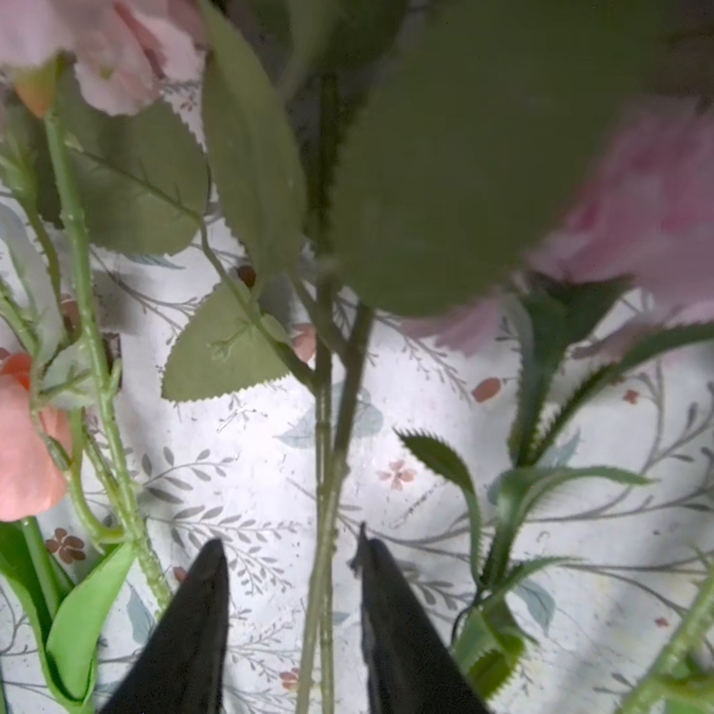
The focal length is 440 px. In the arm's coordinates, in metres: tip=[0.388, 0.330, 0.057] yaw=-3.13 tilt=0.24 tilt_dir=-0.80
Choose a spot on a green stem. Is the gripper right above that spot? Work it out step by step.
Green stem: pixel (324, 472)
Spot straight below the gripper: (325, 449)
Error right in the image: about 0.000 m
Error up in the image: about -0.008 m
Image right, in the arm's axes = (cos(yaw), sin(yaw)) = (cos(-3.13), sin(-3.13)) = (-1.000, -0.012)
Image up, in the arm's axes = (-sin(yaw), cos(yaw)) = (0.012, -1.000)
Move = error right * image right + error up * image up = 0.000 * (-1.000, -0.012) + (-0.008) * (0.012, -1.000) = (0.000, 0.008) m
Target = tip + move = (0.388, 0.330) + (0.000, 0.008) = (0.388, 0.338) m
Length of the move = sqrt(0.000^2 + 0.008^2) = 0.008 m
Lined up (within 0.02 m)? 0.008 < 0.02, so yes
